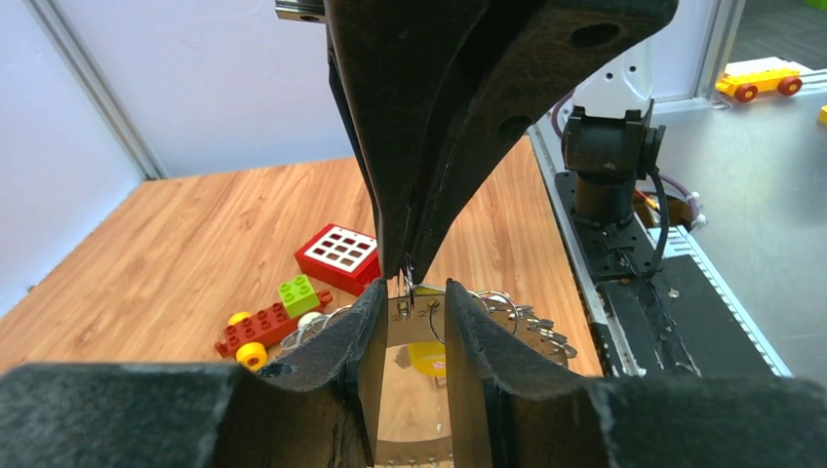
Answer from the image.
The correct sideways move for the gripper to line up with the green toy brick at (299, 299) is to the left.
camera-frame move from the red block at (336, 257) to the green toy brick at (299, 299): 2.5 cm left, 3.8 cm down and 5.9 cm back
